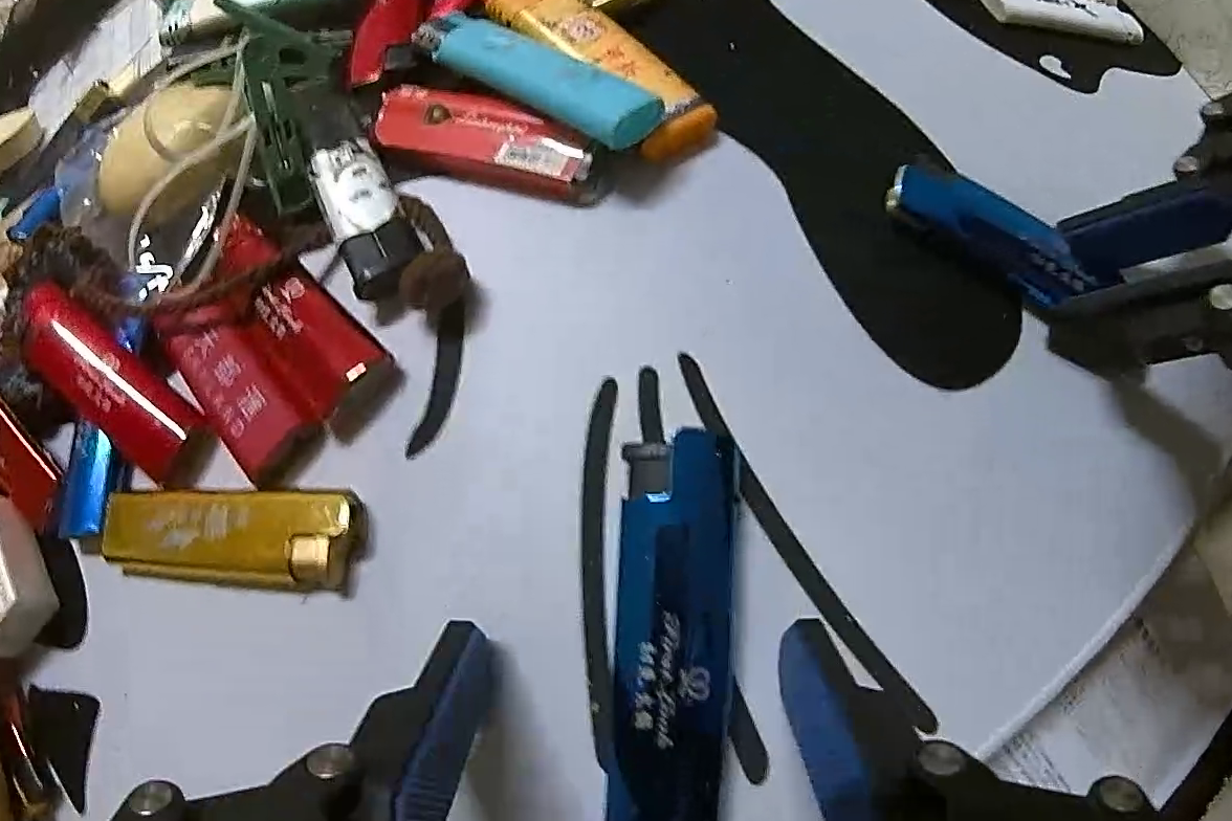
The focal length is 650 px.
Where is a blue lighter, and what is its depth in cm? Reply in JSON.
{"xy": [673, 649], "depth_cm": 10.8}
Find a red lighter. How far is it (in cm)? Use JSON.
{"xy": [172, 418], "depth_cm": 12.2}
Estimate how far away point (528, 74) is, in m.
0.132
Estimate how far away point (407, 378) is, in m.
0.130
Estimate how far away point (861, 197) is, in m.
0.136
